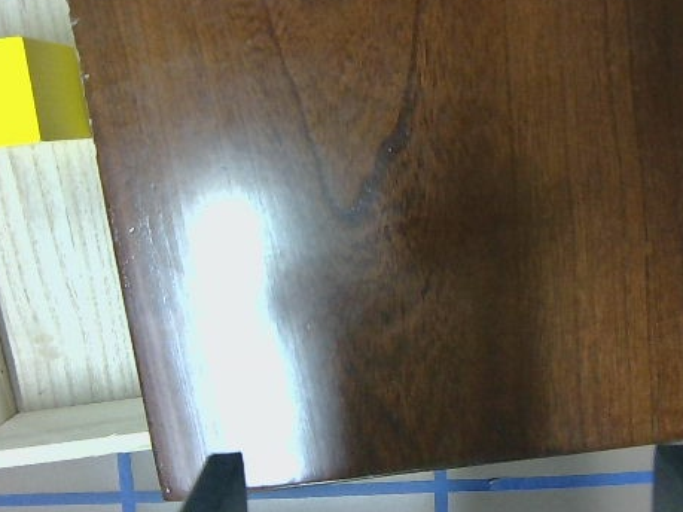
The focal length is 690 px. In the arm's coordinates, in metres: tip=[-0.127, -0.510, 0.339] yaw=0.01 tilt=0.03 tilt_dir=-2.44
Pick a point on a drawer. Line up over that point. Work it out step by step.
Drawer: at (24, 378)
Spot straight below the gripper: (425, 297)
Gap right in the image: about -0.262 m
Gap up in the image: about -0.084 m
Image right, in the arm's axes = (cos(yaw), sin(yaw)) = (cos(0.01), sin(0.01)) = (1.000, 0.010)
Image up, in the arm's axes = (-sin(yaw), cos(yaw)) = (-0.010, 1.000)
Move = gap right * image right + gap up * image up = -0.262 * (1.000, 0.010) + (-0.084) * (-0.010, 1.000) = (-0.261, -0.087) m
New position = tip + move = (-0.127, -0.510) + (-0.261, -0.087) = (-0.388, -0.597) m
Distance to move = sqrt((-0.261)^2 + (-0.087)^2) = 0.275 m
Lined up before the move (within 0.02 m)? 0.275 >= 0.02, so no
